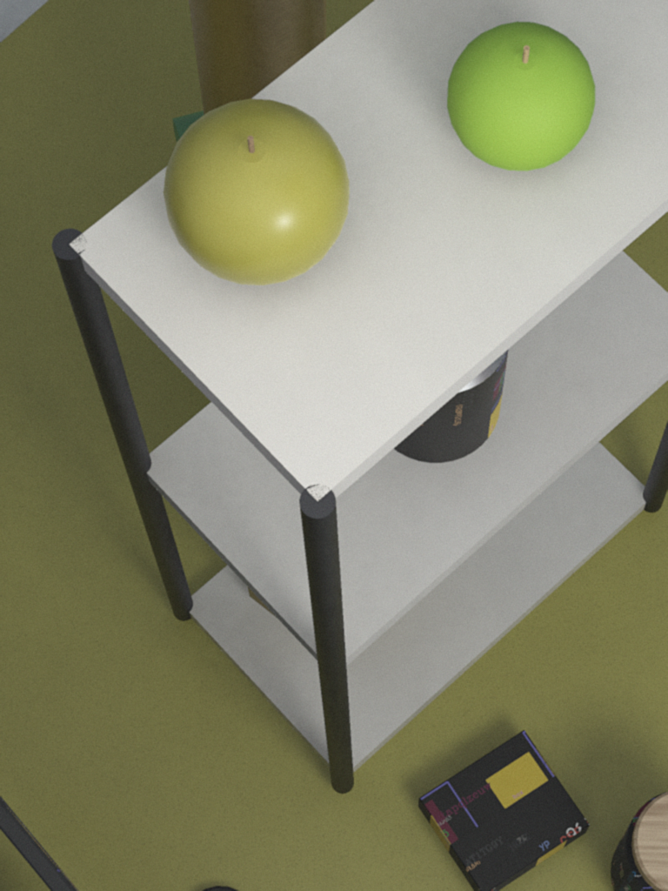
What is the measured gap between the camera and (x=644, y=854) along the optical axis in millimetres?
1275

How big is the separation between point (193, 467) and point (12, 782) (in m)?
0.347

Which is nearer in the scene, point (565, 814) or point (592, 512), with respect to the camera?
point (565, 814)

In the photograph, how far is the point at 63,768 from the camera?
1.424m

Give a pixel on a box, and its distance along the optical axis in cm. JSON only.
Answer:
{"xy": [503, 814], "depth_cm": 137.6}

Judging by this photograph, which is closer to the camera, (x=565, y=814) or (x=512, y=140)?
(x=512, y=140)

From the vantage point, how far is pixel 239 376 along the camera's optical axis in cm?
90.4

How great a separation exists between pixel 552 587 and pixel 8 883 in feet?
1.372

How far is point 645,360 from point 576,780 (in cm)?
34.5

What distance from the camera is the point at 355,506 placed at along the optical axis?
1.176m

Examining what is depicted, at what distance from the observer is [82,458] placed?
150.4 centimetres

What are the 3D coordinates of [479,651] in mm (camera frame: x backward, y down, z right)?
(-1431, 140, 99)

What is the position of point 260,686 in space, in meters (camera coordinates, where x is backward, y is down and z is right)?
(-1.425, 0.163, -0.050)

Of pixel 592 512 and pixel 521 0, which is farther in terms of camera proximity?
pixel 592 512

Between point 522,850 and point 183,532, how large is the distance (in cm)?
32.6

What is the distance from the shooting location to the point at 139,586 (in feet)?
4.818

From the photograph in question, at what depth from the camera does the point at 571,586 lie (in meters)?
1.462

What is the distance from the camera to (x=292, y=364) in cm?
90.6
